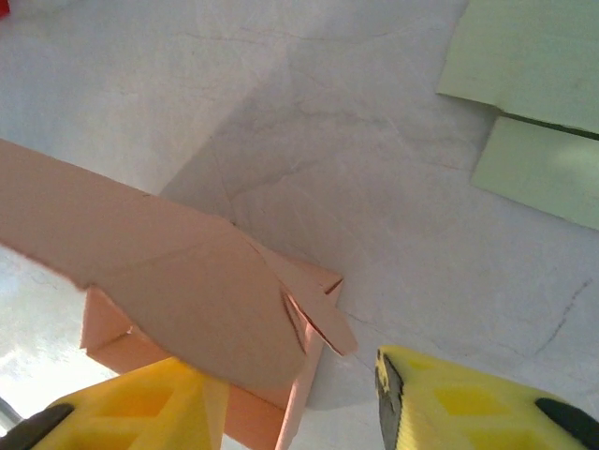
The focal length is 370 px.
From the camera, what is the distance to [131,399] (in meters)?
0.071

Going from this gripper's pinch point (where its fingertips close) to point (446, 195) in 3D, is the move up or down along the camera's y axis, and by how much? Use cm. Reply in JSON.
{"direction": "up", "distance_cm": 5.1}

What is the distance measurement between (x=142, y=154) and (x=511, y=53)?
0.748 ft

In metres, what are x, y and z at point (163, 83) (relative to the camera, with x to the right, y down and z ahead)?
(-0.089, -0.096, 0.247)

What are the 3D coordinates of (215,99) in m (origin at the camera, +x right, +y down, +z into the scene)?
(-0.051, -0.080, 0.233)

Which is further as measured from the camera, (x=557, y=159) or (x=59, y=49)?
(x=59, y=49)

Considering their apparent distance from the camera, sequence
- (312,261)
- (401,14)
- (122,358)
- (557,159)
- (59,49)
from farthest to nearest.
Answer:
1. (59,49)
2. (122,358)
3. (312,261)
4. (401,14)
5. (557,159)

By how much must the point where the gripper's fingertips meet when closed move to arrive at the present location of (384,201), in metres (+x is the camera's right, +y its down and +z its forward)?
(0.047, -0.049, 0.108)

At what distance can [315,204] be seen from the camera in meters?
0.217

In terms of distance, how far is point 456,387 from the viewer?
7.0 centimetres

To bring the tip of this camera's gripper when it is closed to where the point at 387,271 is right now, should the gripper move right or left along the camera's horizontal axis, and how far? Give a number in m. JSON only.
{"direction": "right", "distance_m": 0.050}

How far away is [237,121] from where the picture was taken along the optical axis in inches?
9.03

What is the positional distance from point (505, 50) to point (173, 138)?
0.197 m

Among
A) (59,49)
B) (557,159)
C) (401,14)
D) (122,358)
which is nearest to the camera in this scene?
(557,159)

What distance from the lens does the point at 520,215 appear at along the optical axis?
17.7cm

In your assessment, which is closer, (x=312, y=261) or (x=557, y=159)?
(x=557, y=159)

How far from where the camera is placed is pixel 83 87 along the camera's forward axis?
0.276 metres

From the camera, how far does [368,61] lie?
19.5cm

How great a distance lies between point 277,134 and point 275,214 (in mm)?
48

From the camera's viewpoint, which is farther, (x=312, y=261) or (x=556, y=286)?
(x=312, y=261)

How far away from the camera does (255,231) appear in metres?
0.235

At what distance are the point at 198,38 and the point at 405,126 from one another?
142 mm

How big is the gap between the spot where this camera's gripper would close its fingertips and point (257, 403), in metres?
0.167

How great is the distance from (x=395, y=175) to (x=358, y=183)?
0.020m

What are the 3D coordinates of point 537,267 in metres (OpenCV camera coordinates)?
(0.118, 0.020, 0.177)

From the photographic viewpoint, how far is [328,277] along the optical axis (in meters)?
0.212

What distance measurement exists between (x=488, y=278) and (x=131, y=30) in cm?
27.4
